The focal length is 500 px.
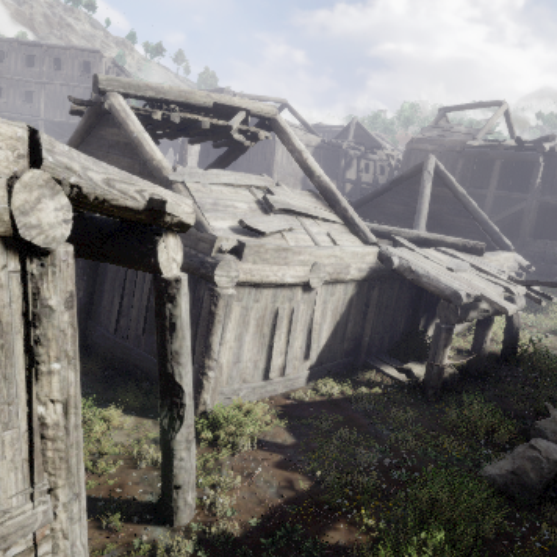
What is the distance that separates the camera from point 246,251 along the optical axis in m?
9.59

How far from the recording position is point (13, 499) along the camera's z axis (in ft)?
13.4

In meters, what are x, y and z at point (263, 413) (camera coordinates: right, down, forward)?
(-0.27, 2.61, 9.62)

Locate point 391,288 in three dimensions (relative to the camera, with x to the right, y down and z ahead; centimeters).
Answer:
(307, 27, 1334)

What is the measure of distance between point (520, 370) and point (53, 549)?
12447mm

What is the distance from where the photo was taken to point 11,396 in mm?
3982

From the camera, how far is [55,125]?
43188 mm

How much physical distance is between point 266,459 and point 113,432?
275cm

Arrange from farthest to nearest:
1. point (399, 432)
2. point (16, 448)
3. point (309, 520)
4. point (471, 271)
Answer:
1. point (471, 271)
2. point (399, 432)
3. point (309, 520)
4. point (16, 448)

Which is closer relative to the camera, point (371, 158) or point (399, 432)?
point (399, 432)

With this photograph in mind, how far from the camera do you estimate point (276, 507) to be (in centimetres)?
722

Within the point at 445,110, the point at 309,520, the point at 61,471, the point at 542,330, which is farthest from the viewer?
the point at 445,110

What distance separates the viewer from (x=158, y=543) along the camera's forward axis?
6.26 meters

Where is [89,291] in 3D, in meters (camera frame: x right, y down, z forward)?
(-4.57, 0.33, 12.39)

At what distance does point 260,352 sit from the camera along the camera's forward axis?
10.4 meters

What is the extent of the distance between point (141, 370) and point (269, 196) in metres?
4.69

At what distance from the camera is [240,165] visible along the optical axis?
132ft

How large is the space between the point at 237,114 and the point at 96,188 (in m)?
9.10

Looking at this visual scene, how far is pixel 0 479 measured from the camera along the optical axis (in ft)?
12.9

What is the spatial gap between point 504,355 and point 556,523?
7889mm

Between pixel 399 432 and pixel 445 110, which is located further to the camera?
pixel 445 110

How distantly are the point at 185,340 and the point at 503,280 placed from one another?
9830 millimetres

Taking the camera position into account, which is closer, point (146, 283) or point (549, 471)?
point (549, 471)
